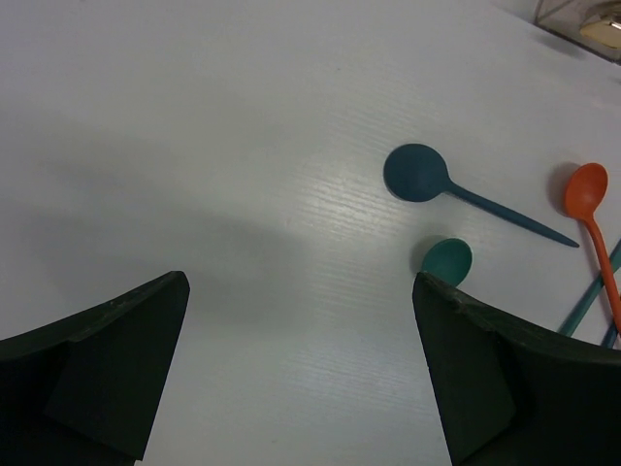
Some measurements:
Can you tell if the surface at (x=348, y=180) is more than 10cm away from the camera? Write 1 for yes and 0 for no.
1
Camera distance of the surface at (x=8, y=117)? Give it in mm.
230mm
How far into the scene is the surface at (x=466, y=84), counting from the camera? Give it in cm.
27.4cm
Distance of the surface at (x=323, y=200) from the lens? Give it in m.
0.266m
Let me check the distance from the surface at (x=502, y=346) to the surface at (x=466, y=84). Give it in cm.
24.6cm
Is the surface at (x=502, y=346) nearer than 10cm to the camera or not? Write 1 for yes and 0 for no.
1
